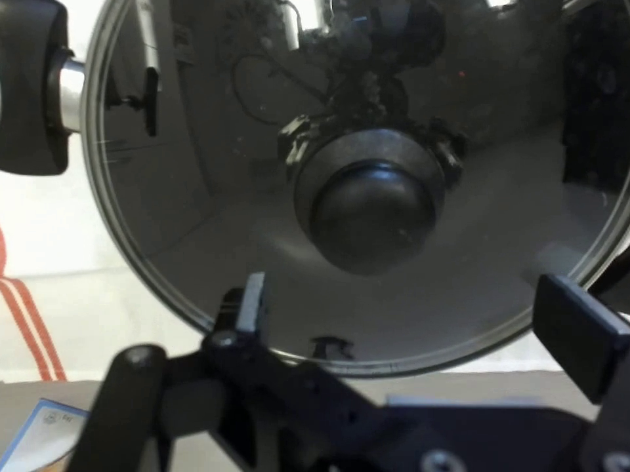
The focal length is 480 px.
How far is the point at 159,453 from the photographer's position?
3.66 inches

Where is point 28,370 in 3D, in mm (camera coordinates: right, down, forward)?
(-265, 124, 443)

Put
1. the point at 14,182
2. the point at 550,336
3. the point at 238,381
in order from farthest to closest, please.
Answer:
the point at 14,182 → the point at 550,336 → the point at 238,381

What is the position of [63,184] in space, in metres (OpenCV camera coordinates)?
(-0.183, -0.038, 0.349)

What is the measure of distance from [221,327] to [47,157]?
16.3cm

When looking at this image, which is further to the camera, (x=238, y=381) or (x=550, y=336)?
(x=550, y=336)

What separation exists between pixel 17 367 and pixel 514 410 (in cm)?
47.5

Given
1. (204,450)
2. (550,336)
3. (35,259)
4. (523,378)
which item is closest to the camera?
(550,336)

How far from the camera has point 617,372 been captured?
0.326ft

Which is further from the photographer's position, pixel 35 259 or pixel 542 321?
pixel 35 259

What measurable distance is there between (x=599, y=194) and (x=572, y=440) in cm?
16.0

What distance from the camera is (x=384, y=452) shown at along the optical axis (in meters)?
0.07

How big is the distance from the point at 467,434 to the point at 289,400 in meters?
0.03

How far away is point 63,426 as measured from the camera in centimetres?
44.5

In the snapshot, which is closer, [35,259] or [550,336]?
[550,336]

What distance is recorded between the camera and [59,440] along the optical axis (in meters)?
0.43

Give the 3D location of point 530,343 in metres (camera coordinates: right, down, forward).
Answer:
(0.180, 0.090, 0.405)

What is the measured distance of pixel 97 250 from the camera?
37.6cm

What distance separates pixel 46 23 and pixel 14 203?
0.641 ft

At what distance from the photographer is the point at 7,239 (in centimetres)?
37.4

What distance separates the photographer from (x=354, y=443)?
0.08 m

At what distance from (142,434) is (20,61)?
0.640ft

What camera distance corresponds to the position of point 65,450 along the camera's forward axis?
16.98 inches
